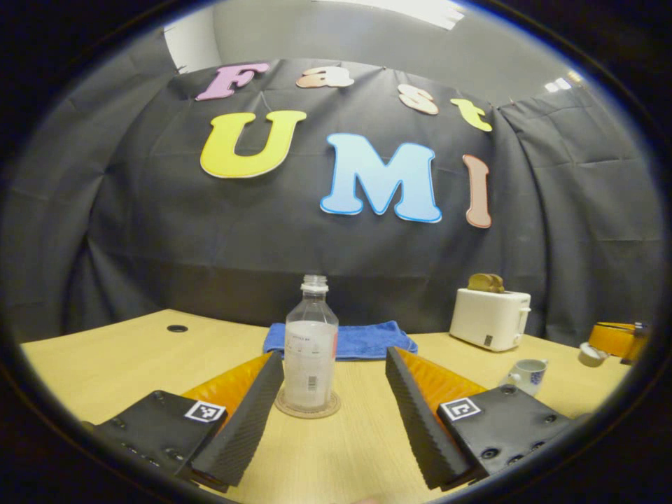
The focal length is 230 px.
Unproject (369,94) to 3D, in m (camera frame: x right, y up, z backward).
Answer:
(0.142, 0.735, -0.692)

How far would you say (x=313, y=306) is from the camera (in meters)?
0.25

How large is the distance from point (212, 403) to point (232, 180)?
26.62 inches

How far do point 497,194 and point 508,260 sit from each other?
0.982 feet

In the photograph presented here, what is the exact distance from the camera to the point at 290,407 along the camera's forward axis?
0.773ft

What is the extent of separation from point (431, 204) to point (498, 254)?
35.4 cm

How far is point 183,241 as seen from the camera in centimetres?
56.9

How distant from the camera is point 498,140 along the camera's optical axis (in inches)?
29.24

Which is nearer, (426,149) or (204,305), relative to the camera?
(204,305)

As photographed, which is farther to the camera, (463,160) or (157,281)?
(463,160)

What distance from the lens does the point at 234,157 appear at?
1.987 ft

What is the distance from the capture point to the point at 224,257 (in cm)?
58.0

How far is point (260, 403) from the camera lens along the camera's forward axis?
0.08 meters

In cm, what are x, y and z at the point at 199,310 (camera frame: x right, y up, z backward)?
(-41.8, -20.3, -57.4)

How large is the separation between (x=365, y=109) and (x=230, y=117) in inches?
19.80

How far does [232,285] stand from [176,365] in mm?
327

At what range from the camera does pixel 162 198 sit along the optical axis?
1.857 ft

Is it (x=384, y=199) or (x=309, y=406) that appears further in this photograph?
(x=384, y=199)

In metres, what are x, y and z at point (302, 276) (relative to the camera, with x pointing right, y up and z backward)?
(-0.092, -0.074, -0.598)

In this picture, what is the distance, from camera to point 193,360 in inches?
12.38

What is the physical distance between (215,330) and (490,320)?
72.2 cm

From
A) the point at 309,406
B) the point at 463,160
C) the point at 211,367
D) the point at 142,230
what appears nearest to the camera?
the point at 309,406

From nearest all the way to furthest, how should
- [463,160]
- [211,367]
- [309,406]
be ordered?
[309,406] < [211,367] < [463,160]
